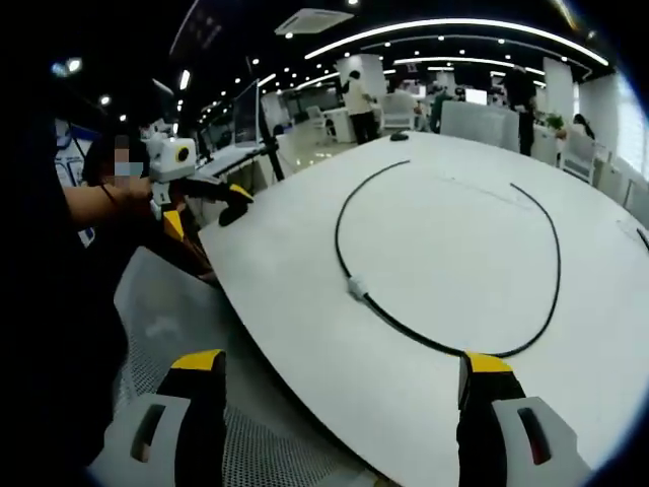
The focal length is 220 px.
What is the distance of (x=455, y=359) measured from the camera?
18.0 cm

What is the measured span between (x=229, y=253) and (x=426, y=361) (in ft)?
1.321

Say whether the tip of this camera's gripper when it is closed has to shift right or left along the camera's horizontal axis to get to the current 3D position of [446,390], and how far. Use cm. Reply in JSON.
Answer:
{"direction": "right", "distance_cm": 10.9}

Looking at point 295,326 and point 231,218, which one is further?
point 231,218

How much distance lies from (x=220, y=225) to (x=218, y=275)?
206 mm

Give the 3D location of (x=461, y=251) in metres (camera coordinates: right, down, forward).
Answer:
(0.192, -0.002, 0.283)

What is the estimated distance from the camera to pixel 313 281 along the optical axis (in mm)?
307

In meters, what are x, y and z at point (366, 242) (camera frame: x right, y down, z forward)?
(0.052, -0.015, 0.342)

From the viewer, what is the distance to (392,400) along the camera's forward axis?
170mm

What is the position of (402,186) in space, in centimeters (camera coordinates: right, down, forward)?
(15.3, -14.9, 45.0)

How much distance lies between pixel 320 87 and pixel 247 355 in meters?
5.426

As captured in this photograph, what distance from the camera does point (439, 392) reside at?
16.1 centimetres

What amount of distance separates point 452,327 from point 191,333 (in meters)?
0.312

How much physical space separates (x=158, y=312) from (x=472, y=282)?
0.399 meters

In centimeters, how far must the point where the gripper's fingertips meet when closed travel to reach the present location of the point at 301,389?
11.9

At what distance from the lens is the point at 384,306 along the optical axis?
0.252 m

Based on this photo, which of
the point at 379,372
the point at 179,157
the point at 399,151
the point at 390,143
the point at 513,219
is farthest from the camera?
the point at 390,143

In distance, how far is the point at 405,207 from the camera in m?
0.388

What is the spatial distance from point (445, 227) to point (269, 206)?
0.408m

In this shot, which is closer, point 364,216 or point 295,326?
point 295,326

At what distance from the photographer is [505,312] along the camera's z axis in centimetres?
19.5

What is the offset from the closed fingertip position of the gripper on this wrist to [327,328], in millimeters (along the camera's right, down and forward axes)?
(-12, 30, 123)

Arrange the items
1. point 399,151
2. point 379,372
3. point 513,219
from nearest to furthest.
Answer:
1. point 379,372
2. point 513,219
3. point 399,151

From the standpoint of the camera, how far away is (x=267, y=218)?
1.558 feet

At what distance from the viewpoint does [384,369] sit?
0.643 feet

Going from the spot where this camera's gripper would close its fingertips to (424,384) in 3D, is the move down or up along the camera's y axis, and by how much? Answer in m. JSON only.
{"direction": "down", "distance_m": 0.071}

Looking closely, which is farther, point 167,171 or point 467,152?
point 467,152
